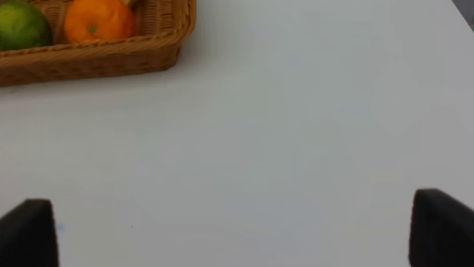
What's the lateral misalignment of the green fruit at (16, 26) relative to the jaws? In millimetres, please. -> left: 208 mm
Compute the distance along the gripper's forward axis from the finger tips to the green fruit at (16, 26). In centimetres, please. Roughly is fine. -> 39 cm
